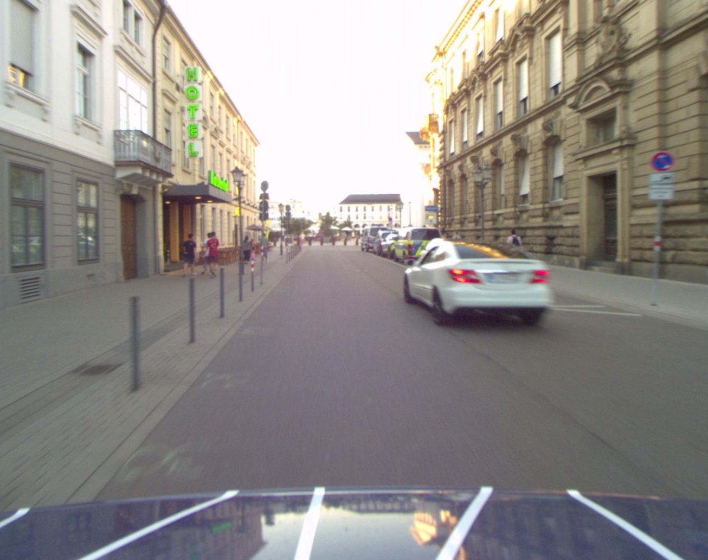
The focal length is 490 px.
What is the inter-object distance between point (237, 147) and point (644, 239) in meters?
30.6

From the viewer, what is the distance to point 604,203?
64.2 ft

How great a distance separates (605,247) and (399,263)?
33.1 feet

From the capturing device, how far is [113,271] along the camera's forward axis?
15.6 m

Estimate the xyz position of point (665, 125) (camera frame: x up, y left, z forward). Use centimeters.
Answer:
(478, -943, 1548)

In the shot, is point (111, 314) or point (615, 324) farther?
point (111, 314)

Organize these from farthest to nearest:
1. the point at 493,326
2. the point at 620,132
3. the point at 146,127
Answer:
the point at 146,127 → the point at 620,132 → the point at 493,326

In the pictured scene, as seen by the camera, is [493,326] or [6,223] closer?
[493,326]

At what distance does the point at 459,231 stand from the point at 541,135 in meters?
14.6

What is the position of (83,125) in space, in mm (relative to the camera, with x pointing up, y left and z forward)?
(4407, 7738, 13183)

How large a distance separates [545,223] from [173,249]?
1788cm

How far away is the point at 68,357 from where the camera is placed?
22.6 feet

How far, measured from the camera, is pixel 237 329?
8.93 m

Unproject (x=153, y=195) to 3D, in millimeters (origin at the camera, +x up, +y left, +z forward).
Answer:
(3435, 8195, 19237)

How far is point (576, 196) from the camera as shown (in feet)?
68.0

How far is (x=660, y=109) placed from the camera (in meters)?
15.5

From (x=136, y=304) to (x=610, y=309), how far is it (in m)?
11.0

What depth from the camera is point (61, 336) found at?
8.17 meters

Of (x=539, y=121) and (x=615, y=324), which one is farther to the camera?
(x=539, y=121)

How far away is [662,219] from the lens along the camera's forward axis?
51.5 feet

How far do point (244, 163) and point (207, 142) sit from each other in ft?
44.2

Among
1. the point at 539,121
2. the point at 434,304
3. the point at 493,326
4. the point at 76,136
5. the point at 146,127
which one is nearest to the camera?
the point at 493,326

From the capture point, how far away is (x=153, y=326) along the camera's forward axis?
9.21m
